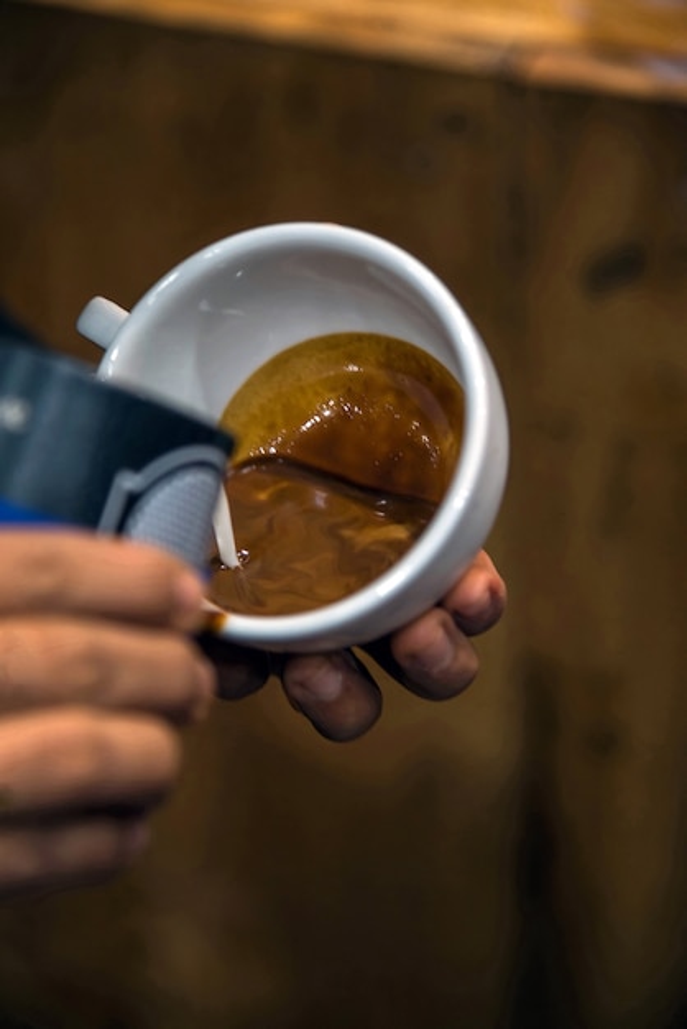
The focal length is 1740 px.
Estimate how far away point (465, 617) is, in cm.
44.8
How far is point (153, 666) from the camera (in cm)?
35.6
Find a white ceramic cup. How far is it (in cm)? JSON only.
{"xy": [285, 314], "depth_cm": 46.4}
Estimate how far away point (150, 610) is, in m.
0.355
